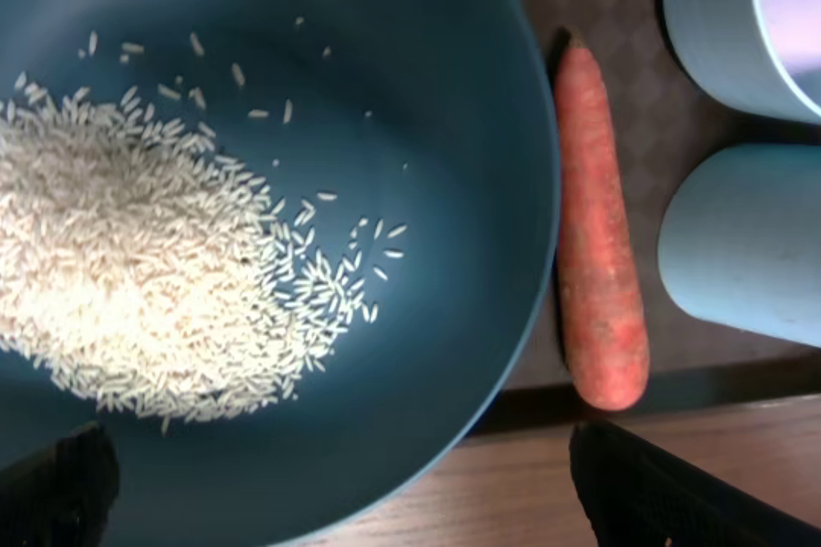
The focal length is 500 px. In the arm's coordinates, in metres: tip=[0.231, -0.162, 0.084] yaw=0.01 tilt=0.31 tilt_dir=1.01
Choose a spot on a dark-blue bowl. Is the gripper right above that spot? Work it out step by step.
Dark-blue bowl: at (429, 122)
Where the gripper would land: (297, 323)
Error right in the image ≈ 0.041 m
Error up in the image ≈ 0.069 m
Image right, in the arm's axes = (cos(yaw), sin(yaw)) = (cos(0.01), sin(0.01)) = (1.000, 0.010)
Image up, in the arm's axes = (-sin(yaw), cos(yaw)) = (-0.010, 1.000)
Move = error right × image right + error up × image up = 0.041 × (1.000, 0.010) + 0.069 × (-0.010, 1.000) = (0.040, 0.069) m
Goal = tip + move = (0.231, -0.162) + (0.040, 0.069) = (0.271, -0.093) m
Distance to move = √(0.040² + 0.069²) = 0.080 m
Lined up (within 0.02 m)? 0.080 ≥ 0.02, so no
